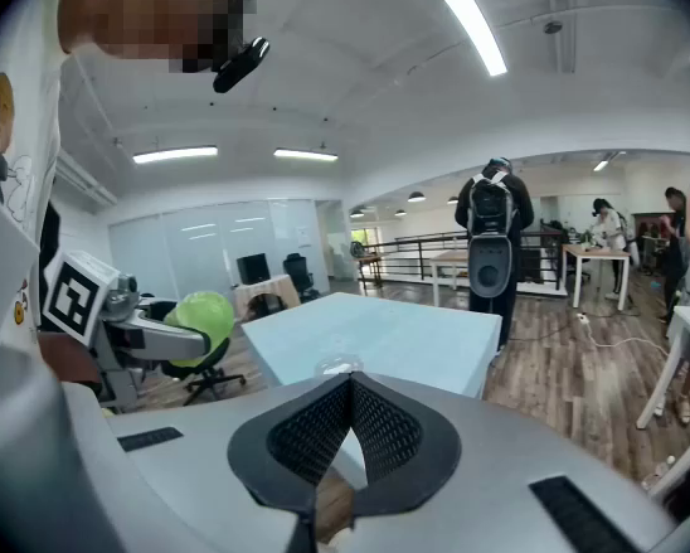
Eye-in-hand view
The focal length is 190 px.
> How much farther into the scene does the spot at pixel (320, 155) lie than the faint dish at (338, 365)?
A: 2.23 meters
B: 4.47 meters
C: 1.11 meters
A: 2.23 meters
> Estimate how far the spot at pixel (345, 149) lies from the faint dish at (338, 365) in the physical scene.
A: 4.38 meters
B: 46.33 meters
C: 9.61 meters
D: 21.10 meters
A: 4.38 meters
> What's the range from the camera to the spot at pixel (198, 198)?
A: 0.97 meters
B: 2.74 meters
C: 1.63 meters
B: 2.74 meters
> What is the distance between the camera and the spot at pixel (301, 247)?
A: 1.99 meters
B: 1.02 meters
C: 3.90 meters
C: 3.90 meters
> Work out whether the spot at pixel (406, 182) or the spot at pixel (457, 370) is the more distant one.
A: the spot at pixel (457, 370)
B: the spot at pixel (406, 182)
B: the spot at pixel (406, 182)
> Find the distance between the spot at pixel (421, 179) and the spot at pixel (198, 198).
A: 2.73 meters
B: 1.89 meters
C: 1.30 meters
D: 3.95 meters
D: 3.95 meters
